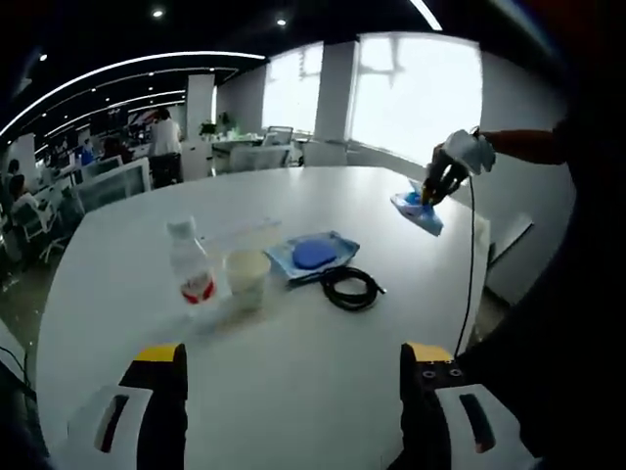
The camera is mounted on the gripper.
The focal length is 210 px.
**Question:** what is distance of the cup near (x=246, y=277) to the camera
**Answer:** About 28.3 centimeters.

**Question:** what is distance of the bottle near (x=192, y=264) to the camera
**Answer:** About 22.5 centimeters.

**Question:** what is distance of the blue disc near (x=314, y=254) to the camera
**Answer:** About 44.2 centimeters.

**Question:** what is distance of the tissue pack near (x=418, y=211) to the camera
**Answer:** About 35.7 centimeters.

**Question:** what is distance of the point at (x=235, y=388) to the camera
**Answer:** About 21.9 centimeters.

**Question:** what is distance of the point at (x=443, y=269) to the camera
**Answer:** About 44.2 centimeters.

